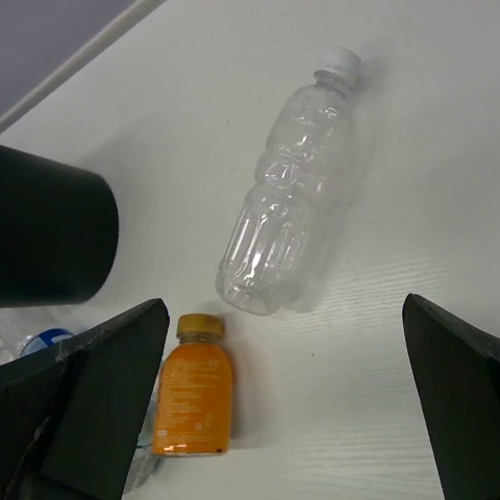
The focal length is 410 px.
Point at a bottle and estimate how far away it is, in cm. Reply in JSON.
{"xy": [302, 160], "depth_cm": 33.1}
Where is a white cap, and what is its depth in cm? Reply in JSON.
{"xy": [340, 61], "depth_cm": 32.4}
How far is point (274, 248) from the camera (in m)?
0.351
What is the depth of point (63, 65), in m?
0.619
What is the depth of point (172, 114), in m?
0.469
